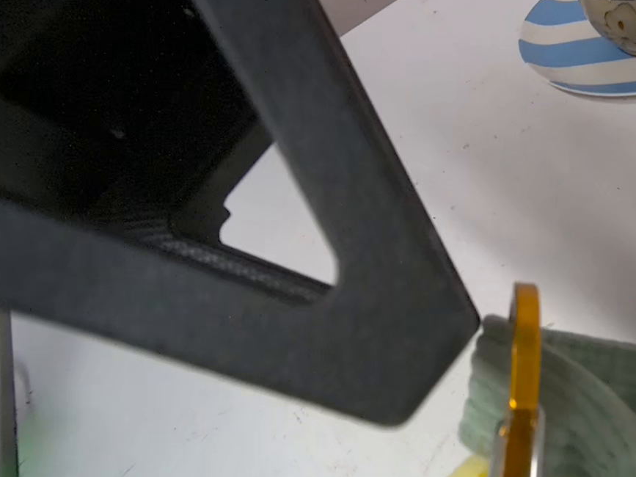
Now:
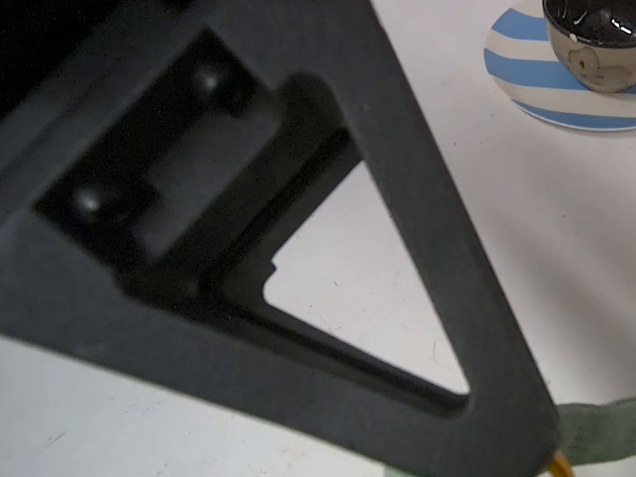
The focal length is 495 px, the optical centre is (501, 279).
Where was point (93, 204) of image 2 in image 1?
moved
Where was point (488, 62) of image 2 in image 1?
[524, 51]
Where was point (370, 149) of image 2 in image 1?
moved
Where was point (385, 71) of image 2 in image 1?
moved
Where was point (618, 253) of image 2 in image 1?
out of view
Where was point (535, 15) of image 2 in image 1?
out of view
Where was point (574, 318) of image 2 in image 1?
out of view
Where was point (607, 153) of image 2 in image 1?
out of view
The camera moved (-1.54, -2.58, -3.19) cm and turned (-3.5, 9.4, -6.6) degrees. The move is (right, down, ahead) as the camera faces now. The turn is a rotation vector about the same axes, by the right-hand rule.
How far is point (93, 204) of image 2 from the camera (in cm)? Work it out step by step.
Match in image 1: it moved, so can't triangulate
Depth ≈ 6.2 cm
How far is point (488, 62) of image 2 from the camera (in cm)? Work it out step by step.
Match in image 1: (524, 51)
Lens distortion: small, but non-square pixels can throw off triangulation
Depth ≈ 43.5 cm
